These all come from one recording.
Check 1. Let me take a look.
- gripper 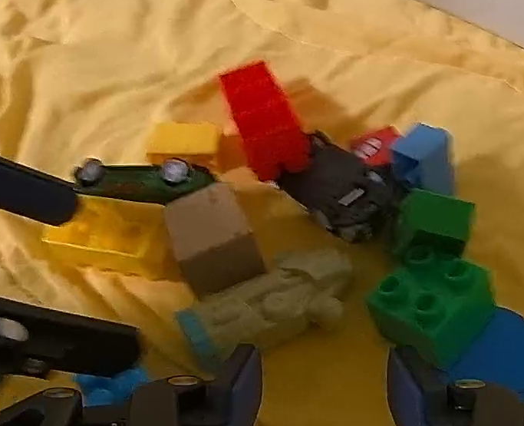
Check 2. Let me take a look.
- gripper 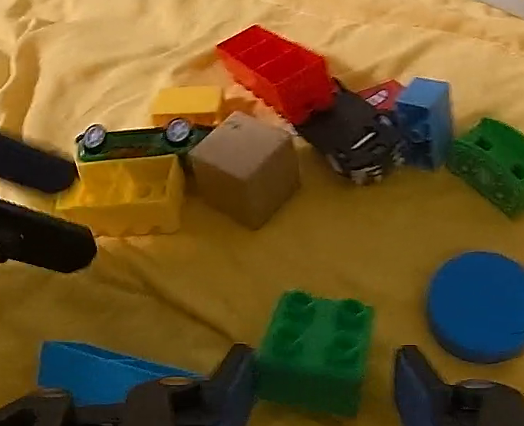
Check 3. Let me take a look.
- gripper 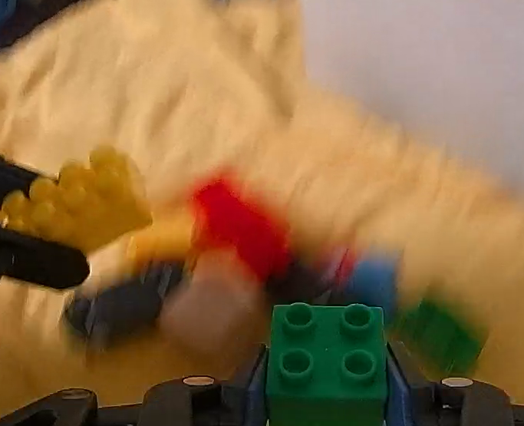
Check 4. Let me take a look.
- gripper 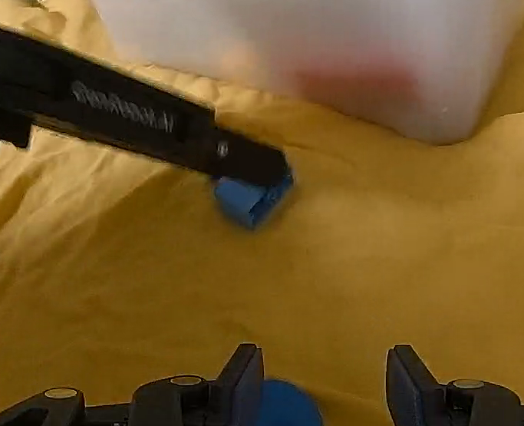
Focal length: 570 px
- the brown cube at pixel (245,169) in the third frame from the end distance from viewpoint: 8 inches
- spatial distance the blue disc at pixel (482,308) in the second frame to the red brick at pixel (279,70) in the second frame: 5 inches
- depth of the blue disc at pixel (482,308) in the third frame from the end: 7 inches
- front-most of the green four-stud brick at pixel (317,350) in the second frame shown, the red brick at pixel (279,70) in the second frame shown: the green four-stud brick
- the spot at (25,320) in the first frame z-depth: 6 inches
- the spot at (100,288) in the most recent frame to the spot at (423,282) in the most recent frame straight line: 5 inches
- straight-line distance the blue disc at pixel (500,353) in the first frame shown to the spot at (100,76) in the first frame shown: 10 inches
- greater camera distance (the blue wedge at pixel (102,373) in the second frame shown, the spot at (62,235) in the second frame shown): the spot at (62,235) in the second frame shown
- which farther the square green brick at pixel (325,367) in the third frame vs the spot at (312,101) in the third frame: the spot at (312,101) in the third frame
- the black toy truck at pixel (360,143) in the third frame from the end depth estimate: 9 inches
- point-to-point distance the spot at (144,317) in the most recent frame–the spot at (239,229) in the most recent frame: 2 inches
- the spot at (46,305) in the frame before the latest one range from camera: 11 inches
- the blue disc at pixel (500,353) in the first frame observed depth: 7 inches
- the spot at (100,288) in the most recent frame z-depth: 10 inches
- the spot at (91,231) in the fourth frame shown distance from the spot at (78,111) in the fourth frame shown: 5 inches
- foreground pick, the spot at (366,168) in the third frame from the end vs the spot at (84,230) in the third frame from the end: the spot at (84,230) in the third frame from the end
